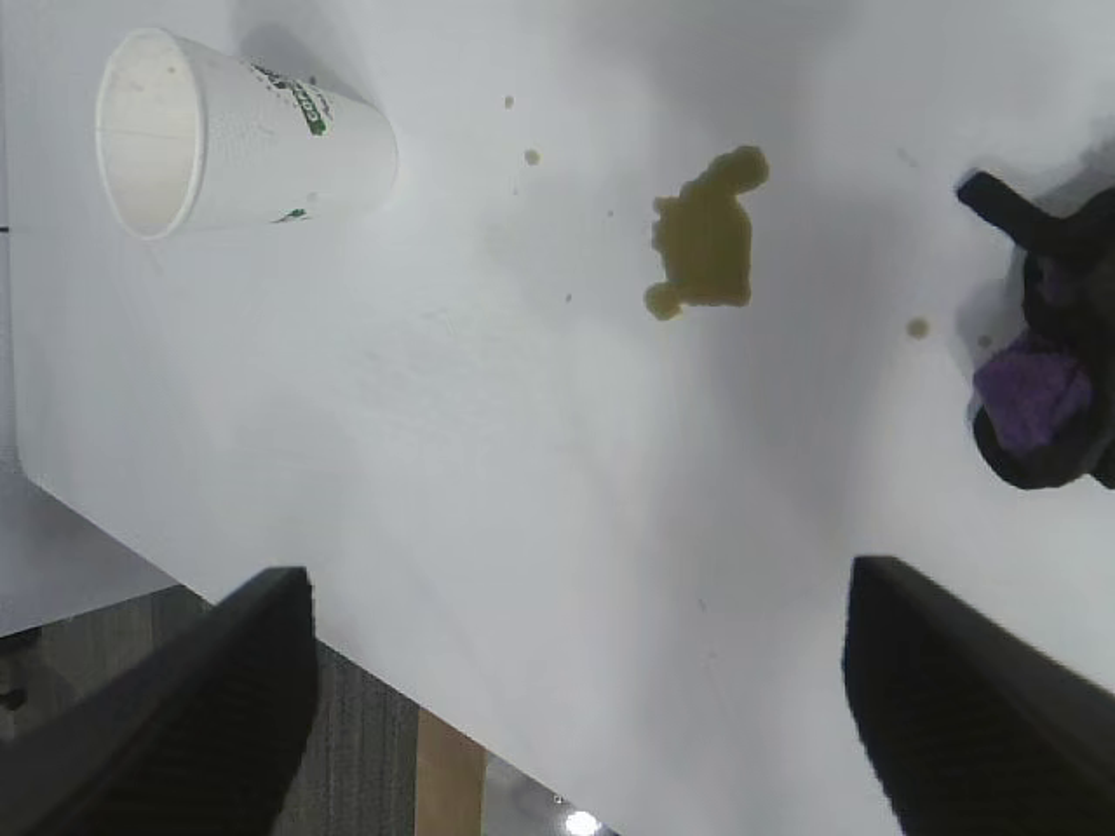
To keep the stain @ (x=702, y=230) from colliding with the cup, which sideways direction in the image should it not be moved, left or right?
left

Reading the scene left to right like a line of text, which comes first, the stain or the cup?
the cup

